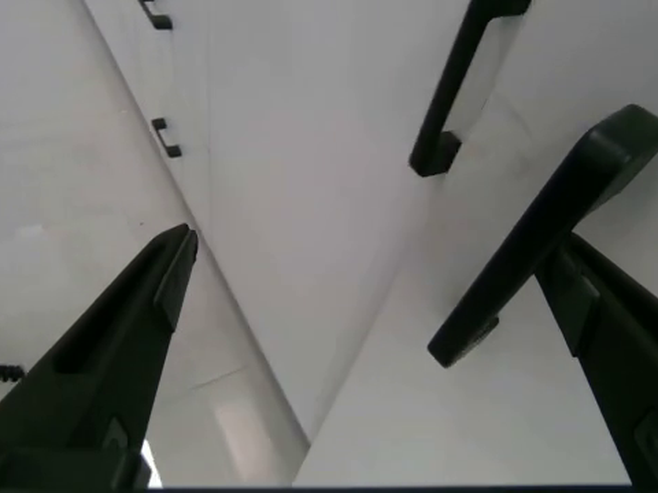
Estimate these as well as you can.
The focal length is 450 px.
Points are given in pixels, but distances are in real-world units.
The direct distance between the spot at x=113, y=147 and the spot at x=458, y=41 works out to 986 millimetres.
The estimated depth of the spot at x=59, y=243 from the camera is 839 millimetres.
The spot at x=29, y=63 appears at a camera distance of 1089 millimetres.
